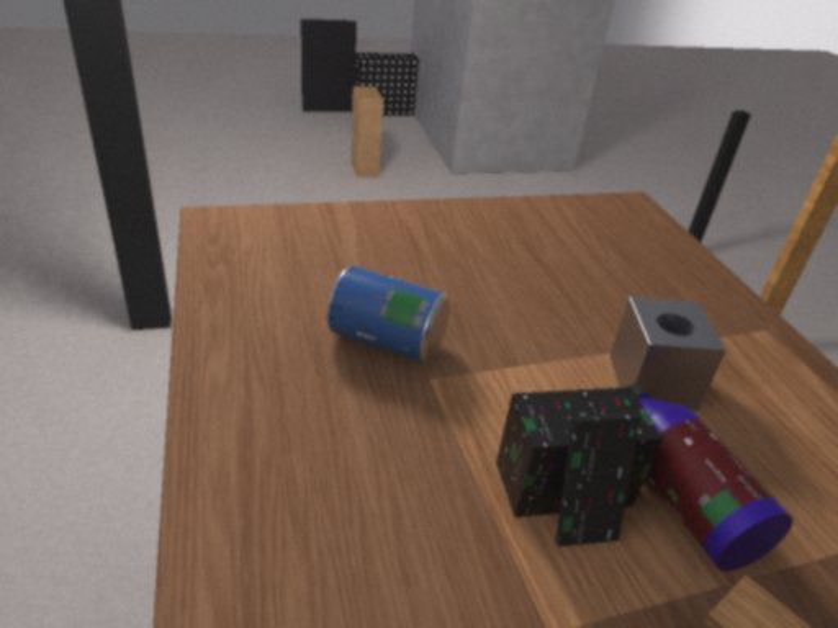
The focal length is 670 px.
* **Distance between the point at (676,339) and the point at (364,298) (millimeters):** 299
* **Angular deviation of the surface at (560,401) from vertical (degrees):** 90
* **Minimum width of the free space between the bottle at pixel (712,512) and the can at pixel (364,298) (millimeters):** 181
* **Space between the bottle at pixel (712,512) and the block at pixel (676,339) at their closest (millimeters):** 16
